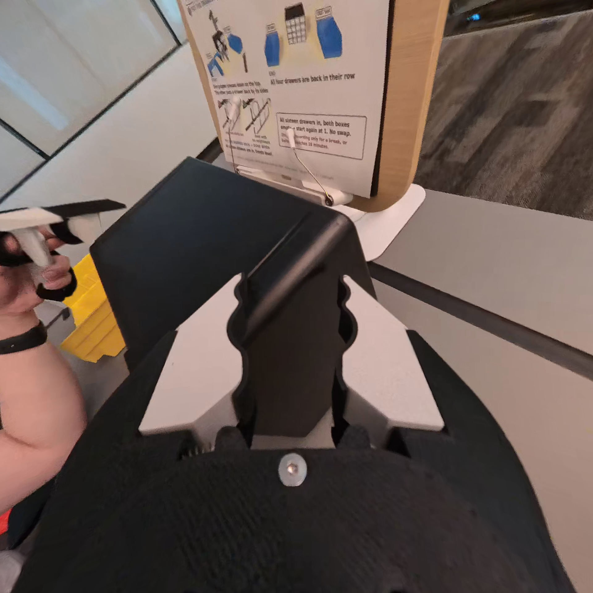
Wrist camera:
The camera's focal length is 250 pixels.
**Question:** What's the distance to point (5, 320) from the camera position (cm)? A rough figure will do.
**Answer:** 32 cm.

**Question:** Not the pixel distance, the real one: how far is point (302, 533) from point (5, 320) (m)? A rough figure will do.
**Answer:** 0.47 m.

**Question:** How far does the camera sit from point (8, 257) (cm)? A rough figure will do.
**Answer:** 27 cm.

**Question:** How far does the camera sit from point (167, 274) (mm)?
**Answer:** 192 mm.

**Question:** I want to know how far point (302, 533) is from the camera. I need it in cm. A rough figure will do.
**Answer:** 4 cm.

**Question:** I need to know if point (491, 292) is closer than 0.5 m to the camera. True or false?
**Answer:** True.

